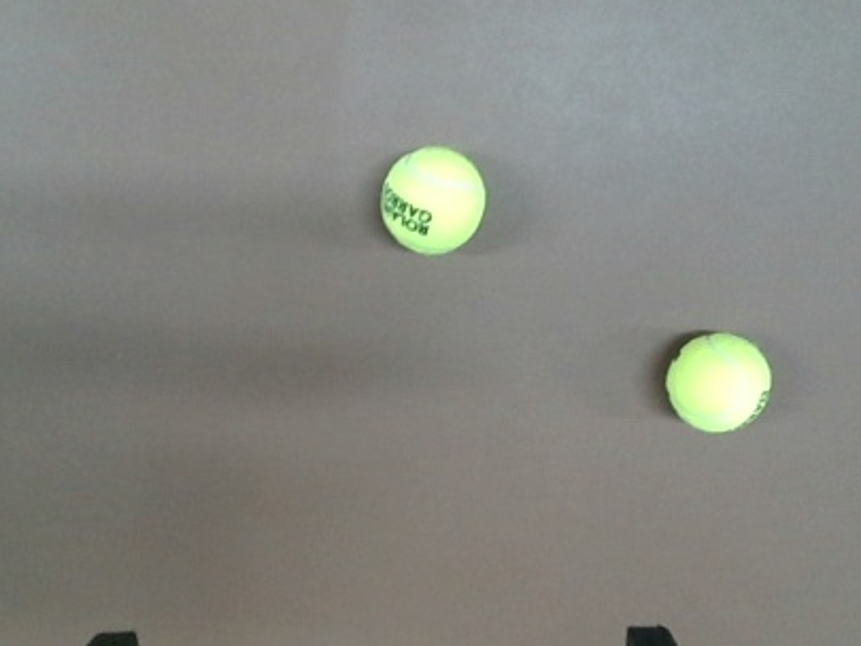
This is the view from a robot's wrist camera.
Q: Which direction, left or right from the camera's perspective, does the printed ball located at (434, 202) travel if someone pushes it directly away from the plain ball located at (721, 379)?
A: left
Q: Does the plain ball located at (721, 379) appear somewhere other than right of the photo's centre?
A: no
